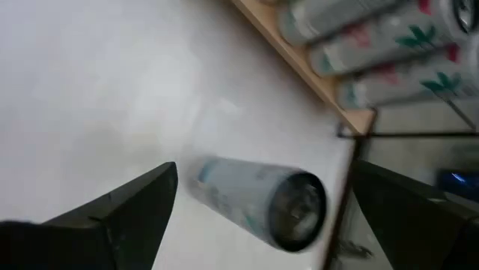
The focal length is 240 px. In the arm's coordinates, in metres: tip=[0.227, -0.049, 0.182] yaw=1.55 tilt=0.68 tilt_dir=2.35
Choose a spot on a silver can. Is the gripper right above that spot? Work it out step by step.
Silver can: pixel (266, 196)
Going straight down, the gripper lands at: (166, 167)
Offset right in the image ≈ 0.031 m
Offset up in the image ≈ -0.015 m
Image right, in the arm's axes = (cos(yaw), sin(yaw)) = (cos(1.55), sin(1.55)) = (0.021, 1.000)
Image up, in the arm's axes = (-sin(yaw), cos(yaw)) = (-1.000, 0.021)
Move = offset right × image right + offset up × image up = 0.031 × (0.021, 1.000) + (-0.015) × (-1.000, 0.021) = (0.016, 0.031) m
Target = tip + move = (0.227, -0.049) + (0.016, 0.031) = (0.243, -0.018) m
Length of the move = √(0.016² + 0.031²) = 0.035 m
Lined up (within 0.02 m)? 0.035 ≥ 0.02, so no
